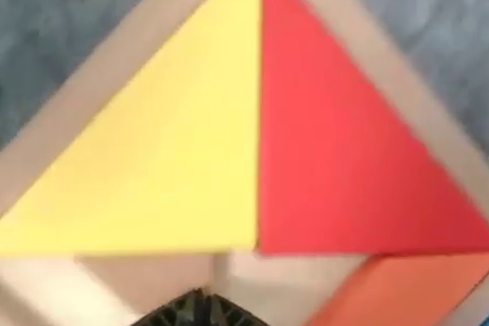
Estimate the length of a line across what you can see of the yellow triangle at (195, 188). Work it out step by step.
True span ~ 4.7 cm
Opposite edges: (107, 105), (253, 243)
Apparent span = sqrt((253 - 107)**2 + (243 - 105)**2) = 201 px
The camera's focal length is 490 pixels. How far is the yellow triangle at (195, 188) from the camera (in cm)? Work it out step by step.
Depth = focal length * true span / apparent span = 490 * 4.7 / 201 = 11.5 cm
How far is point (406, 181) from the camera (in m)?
0.123
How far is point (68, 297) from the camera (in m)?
0.124
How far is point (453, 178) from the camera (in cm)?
12.6
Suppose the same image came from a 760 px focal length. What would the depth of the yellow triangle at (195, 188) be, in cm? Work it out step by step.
Depth = focal length * true span / apparent span = 760 * 4.7 / 201 = 17.8 cm
